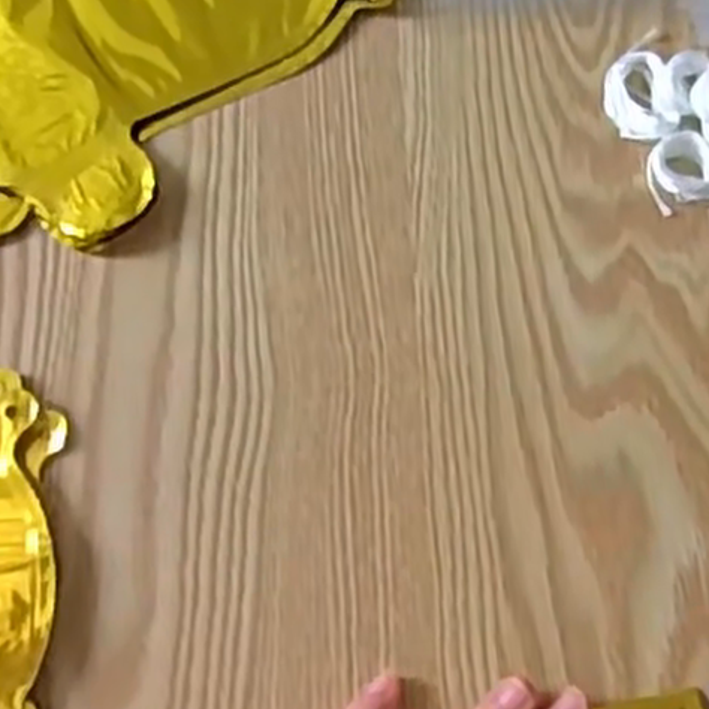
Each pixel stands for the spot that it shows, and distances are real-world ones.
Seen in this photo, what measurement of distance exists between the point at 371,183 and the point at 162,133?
0.084 meters

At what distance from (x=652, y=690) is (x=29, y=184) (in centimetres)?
28.2

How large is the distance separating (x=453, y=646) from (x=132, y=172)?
0.671ft

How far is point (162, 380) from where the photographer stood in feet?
1.327

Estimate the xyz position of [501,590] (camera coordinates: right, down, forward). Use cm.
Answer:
(4.9, 7.6, 37.5)

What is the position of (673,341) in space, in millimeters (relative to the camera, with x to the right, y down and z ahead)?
(115, -5, 400)

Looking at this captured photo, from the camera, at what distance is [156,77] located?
44.3 cm

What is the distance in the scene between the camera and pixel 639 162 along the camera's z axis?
1.392 ft

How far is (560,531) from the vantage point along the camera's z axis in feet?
1.246

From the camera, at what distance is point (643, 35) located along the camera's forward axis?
0.445 m

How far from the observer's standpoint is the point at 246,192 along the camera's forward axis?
428mm

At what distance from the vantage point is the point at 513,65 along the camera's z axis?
443 mm

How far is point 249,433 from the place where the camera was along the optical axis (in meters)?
0.397

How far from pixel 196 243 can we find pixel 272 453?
0.086 m

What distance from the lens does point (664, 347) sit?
0.400m

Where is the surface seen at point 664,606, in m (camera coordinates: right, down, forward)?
(0.102, 0.082, 0.371)
